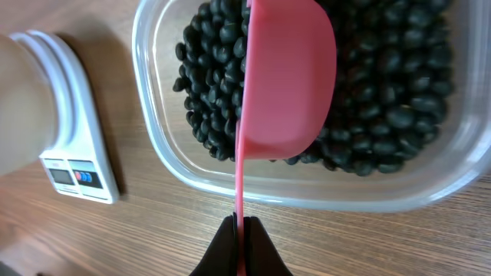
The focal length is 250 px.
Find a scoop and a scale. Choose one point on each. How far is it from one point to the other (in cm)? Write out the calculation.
Scoop: at (290, 61), depth: about 9.0 cm
Scale: at (75, 161), depth: about 32.0 cm
Difference in the image plane: about 24.1 cm
Depth difference = 32.0 - 9.0 = 23.0 cm
Total distance = sqrt(difference in the image plane^2 + depth difference^2) = sqrt(24.1^2 + 23.0^2) = 33.3 cm
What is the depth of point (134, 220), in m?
0.325
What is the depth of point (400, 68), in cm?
10.0
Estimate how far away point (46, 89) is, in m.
0.260
